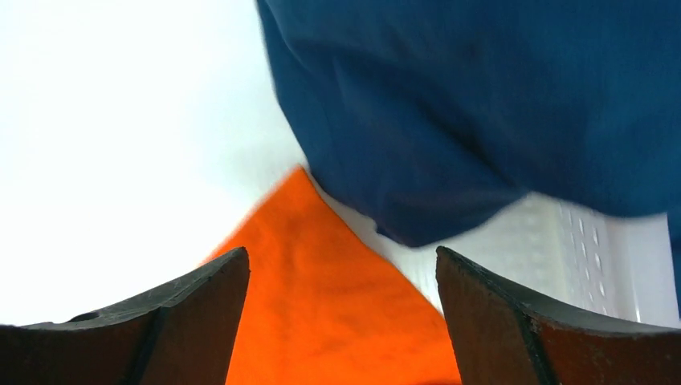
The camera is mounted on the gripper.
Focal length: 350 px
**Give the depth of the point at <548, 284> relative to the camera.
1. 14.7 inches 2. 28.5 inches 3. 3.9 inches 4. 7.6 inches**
4.

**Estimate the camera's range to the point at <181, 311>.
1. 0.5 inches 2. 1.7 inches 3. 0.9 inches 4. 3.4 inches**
4.

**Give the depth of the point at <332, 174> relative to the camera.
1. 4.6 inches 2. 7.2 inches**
2.

